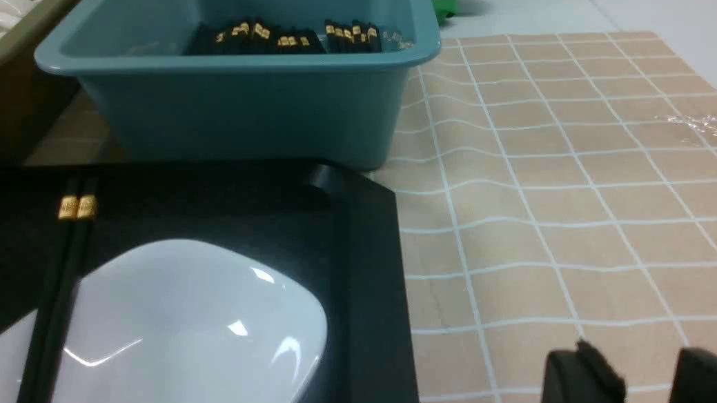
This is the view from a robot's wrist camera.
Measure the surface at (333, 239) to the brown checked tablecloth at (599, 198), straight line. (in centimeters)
16.8 centimeters

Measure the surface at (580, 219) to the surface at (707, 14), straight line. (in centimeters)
41.4 centimeters

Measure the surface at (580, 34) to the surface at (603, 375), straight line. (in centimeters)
57.1 centimeters

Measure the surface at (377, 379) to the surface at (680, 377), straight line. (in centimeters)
16.2 centimeters

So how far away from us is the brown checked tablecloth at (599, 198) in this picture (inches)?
15.1 inches

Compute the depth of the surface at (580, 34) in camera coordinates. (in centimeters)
60.4 centimeters

